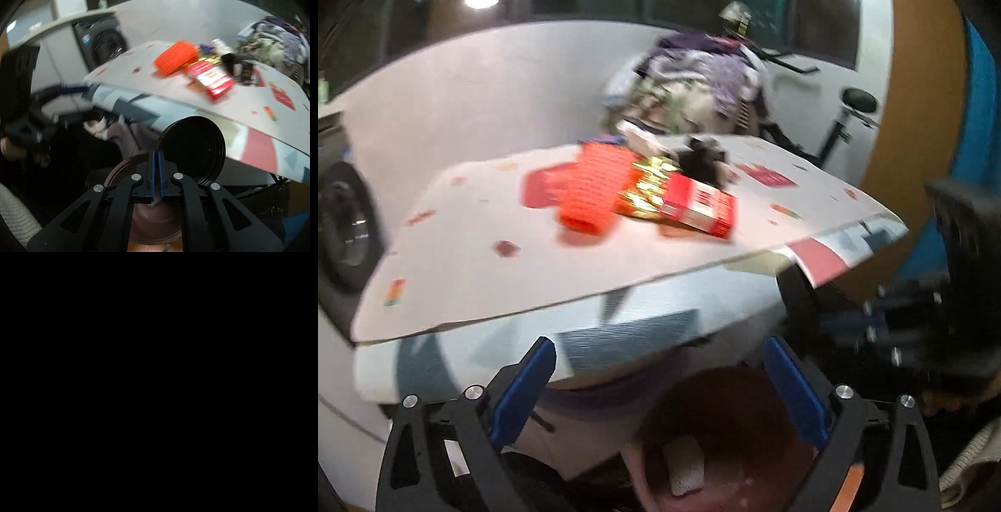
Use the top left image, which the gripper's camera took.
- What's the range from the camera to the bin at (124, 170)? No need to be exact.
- 13 in
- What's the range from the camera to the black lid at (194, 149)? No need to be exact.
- 6 in
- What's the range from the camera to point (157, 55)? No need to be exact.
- 17 in
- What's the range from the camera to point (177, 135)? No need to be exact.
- 6 in
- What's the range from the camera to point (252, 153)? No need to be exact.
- 5 in
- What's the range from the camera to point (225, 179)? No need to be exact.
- 21 in
